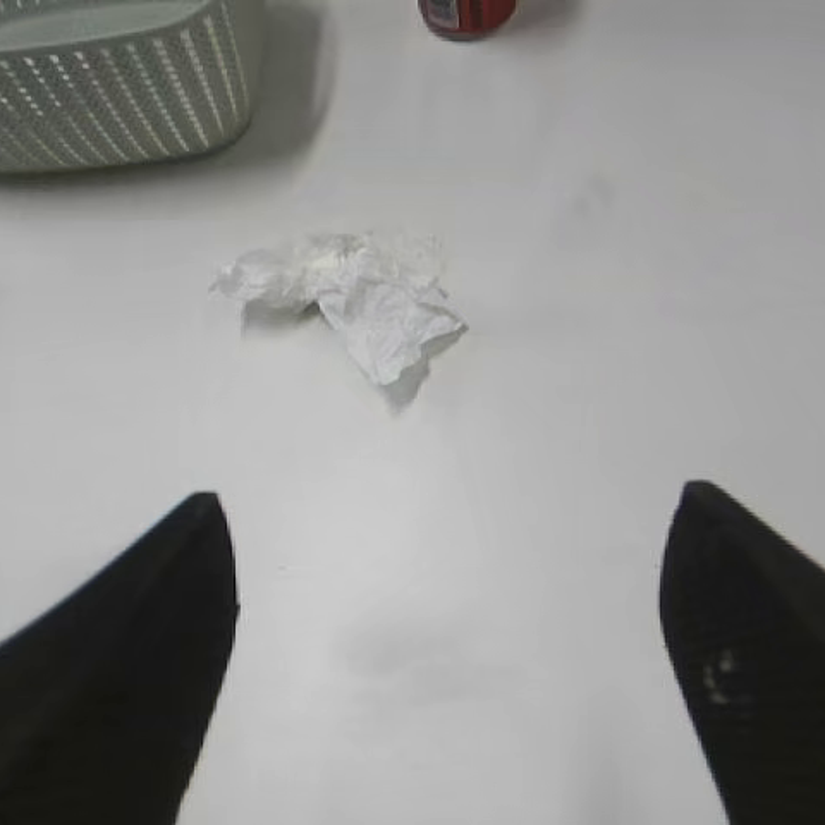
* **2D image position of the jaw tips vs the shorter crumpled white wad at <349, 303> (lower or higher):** lower
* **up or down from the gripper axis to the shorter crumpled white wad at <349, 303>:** down
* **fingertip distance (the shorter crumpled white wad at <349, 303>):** 26 cm
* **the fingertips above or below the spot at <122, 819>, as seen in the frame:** above
